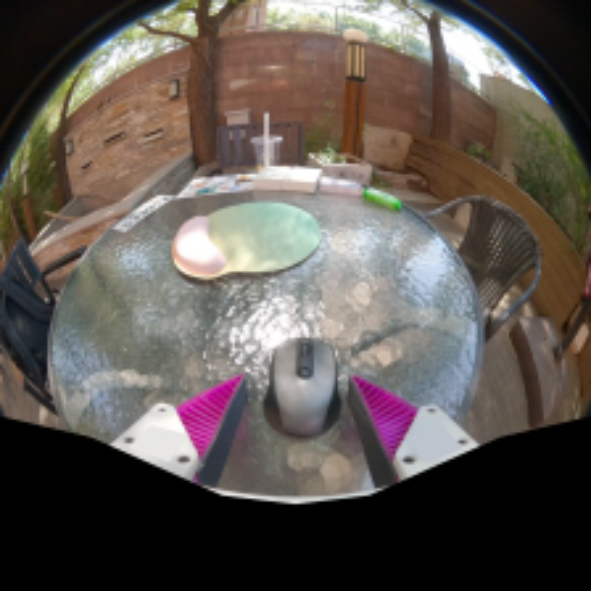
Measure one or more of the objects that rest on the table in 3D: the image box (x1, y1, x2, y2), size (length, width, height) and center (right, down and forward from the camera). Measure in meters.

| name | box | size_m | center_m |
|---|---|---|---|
| gray computer mouse | [264, 338, 340, 438] | [0.081, 0.062, 0.036] | [0.009, 0.074, 0.177] |

